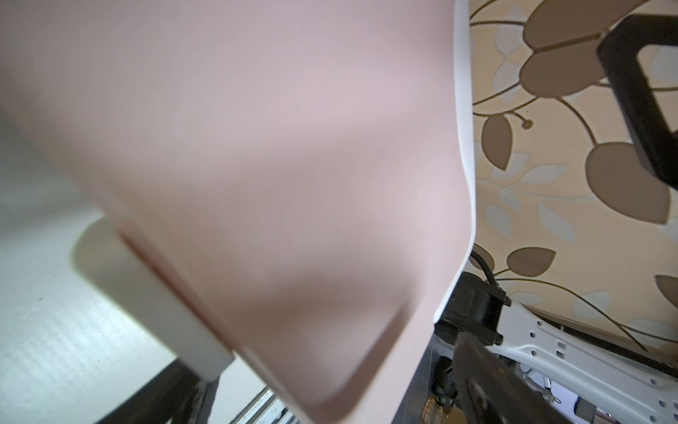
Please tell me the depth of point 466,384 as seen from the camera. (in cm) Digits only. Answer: 8.5
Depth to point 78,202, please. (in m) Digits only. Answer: 0.130
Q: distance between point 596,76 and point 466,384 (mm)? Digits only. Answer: 535
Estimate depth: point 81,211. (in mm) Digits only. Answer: 132
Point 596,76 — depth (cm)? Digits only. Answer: 37.6
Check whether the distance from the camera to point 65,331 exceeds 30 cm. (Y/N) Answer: N
